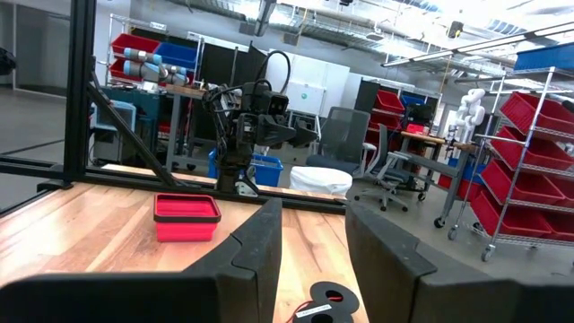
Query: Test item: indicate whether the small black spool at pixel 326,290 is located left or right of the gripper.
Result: right
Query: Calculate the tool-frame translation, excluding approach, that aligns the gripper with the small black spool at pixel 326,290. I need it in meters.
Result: right by 0.041 meters and down by 0.251 meters
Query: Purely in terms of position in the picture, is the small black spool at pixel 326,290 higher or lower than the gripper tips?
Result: lower
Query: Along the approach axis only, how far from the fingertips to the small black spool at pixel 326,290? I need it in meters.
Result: 0.221 meters
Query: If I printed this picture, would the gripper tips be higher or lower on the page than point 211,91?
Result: lower
